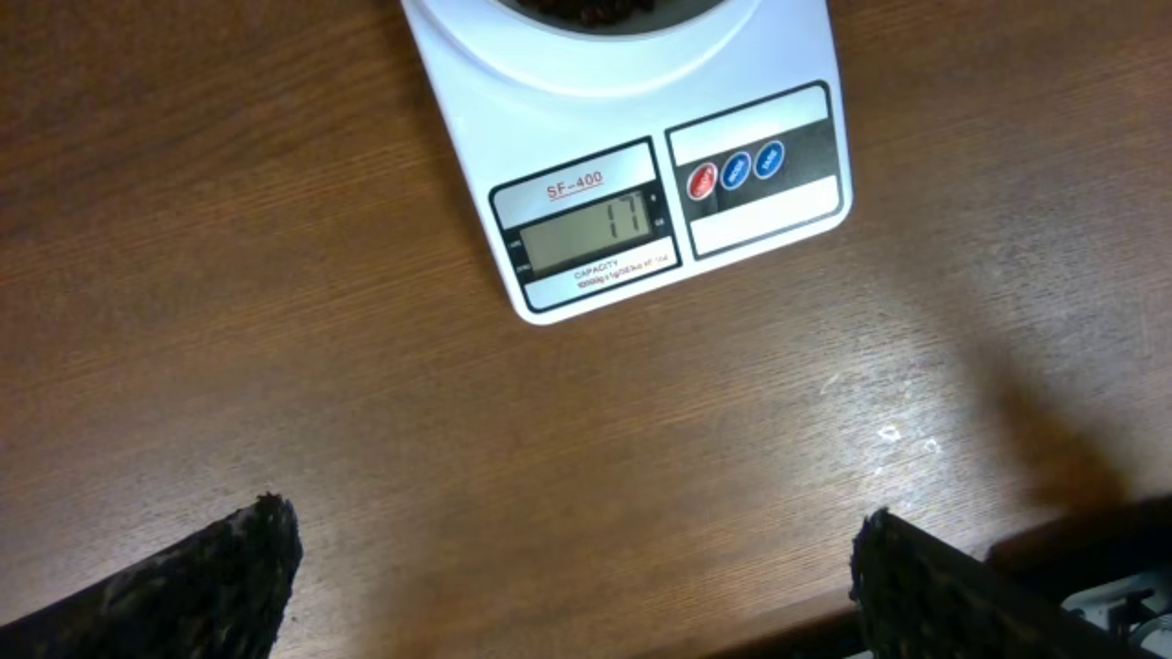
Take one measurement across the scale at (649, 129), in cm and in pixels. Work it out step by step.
True size ≈ 15.1 cm
Edges: (463, 167), (831, 44)
Size in the image = √((831 - 463)² + (167 - 44)²) = 388 px
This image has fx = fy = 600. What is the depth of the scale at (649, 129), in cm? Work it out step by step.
Distance from the camera = focal length × true size / size in the image = 600 × 15.1 / 388 = 23.4 cm
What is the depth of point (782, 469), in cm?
30.3
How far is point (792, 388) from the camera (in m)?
0.292
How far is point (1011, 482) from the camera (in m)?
0.318
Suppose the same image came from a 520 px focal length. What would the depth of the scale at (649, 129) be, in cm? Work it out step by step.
Distance from the camera = focal length × true size / size in the image = 520 × 15.1 / 388 = 20.2 cm
